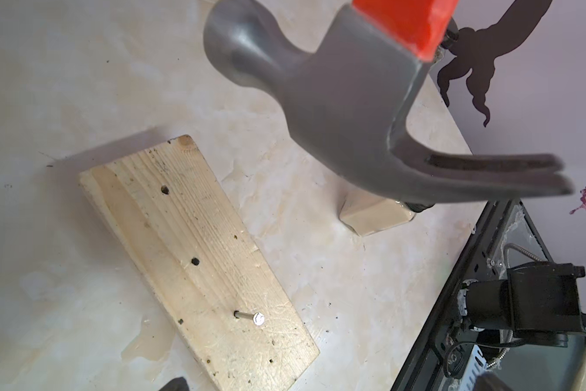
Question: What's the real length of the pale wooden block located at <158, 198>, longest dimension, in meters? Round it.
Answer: roughly 0.20m

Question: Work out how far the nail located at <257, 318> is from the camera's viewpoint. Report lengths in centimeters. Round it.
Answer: roughly 22cm

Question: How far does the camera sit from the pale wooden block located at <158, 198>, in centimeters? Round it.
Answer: roughly 21cm

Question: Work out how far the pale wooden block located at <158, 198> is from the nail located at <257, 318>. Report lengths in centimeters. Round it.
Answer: roughly 11cm

